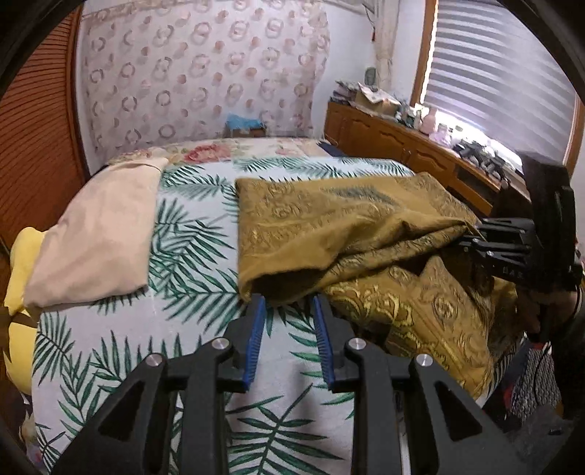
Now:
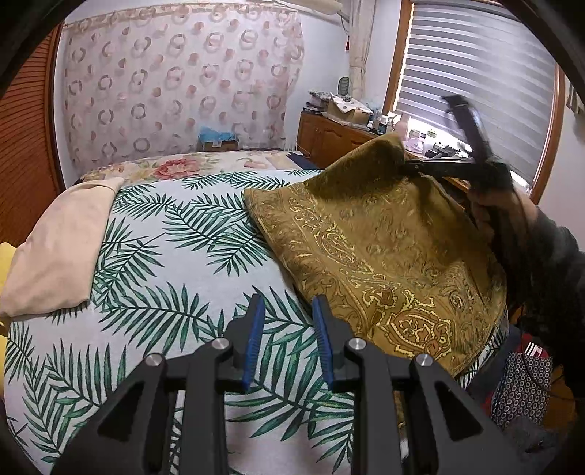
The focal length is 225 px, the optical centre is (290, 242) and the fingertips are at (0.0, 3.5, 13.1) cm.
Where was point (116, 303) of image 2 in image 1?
[182, 288]
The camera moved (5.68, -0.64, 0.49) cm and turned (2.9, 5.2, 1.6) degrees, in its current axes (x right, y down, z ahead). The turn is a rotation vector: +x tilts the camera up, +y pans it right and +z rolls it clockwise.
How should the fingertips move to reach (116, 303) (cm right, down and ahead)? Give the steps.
Match in image 1: (182, 288)
Lens distortion: too large to triangulate
Estimated depth ≈ 15.6 cm
Right of the camera ≈ -16.1 cm
Down from the camera ≈ 5.7 cm
Offset = (right, down, depth) - fingertips = (-16.1, 5.7, 15.6) - (0.0, 3.5, 13.1) = (-16.1, 2.2, 2.5) cm
Between the fingers? no
